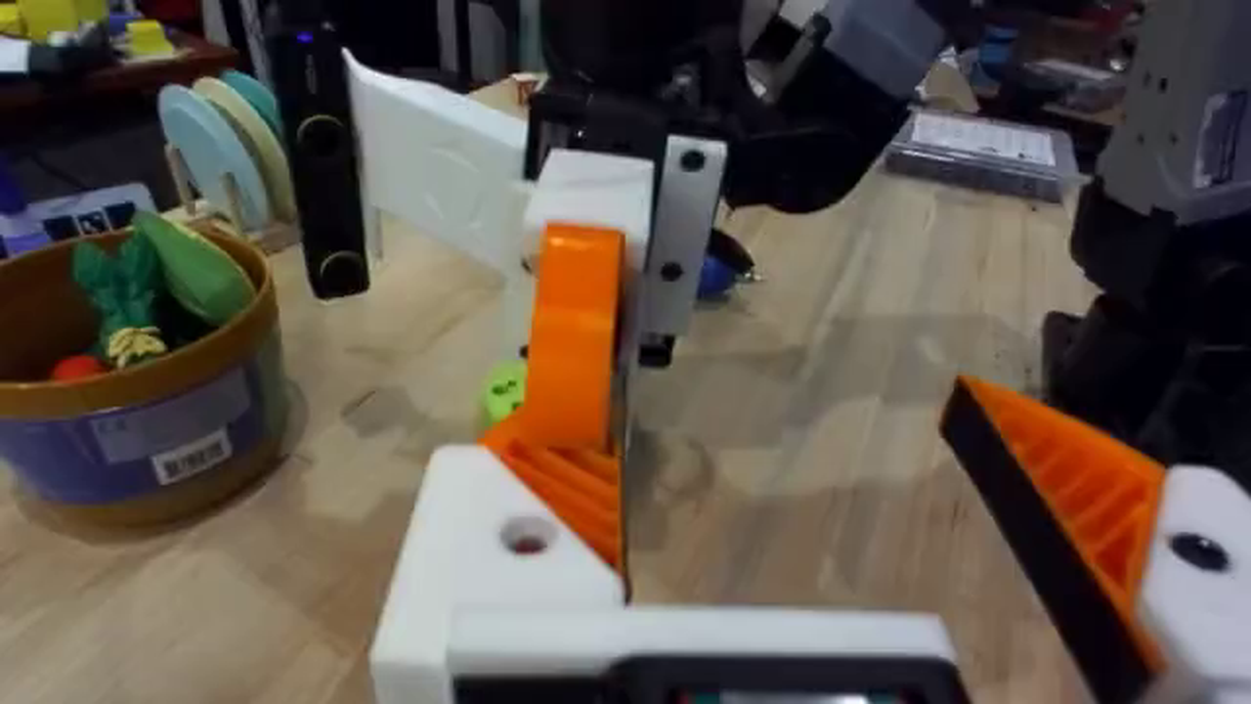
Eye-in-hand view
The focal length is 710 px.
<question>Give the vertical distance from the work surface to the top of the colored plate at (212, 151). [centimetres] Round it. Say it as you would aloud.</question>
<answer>Eleven centimetres</answer>
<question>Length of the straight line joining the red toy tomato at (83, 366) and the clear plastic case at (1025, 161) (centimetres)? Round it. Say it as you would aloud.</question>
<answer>Eighty-five centimetres</answer>
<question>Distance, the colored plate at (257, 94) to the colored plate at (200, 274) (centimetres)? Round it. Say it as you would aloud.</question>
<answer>Twenty-six centimetres</answer>
